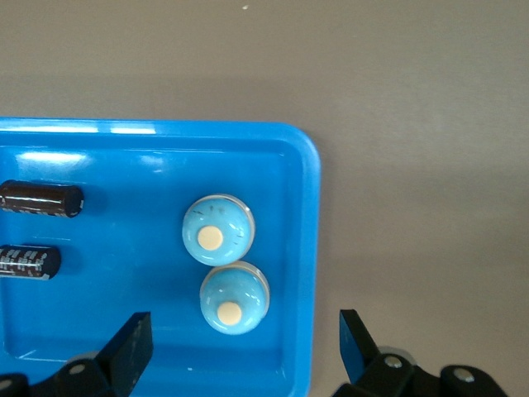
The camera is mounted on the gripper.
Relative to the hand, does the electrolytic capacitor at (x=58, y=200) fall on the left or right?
Left.

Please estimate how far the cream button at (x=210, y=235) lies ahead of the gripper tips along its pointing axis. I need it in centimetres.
~9.8 centimetres.

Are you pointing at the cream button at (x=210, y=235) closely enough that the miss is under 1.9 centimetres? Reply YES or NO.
NO.

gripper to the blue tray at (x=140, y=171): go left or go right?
Left.

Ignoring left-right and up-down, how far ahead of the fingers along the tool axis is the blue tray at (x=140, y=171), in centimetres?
~14.2 centimetres.

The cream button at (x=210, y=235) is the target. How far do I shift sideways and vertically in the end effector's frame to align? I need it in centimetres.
3.3 centimetres to the left, 2.0 centimetres up.

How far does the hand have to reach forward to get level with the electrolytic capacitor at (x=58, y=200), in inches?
~4.7 inches.

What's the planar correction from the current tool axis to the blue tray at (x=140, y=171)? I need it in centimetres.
10.4 centimetres to the left, 7.0 centimetres up.

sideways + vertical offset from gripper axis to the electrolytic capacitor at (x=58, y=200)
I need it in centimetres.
16.9 centimetres to the left, 4.6 centimetres up.

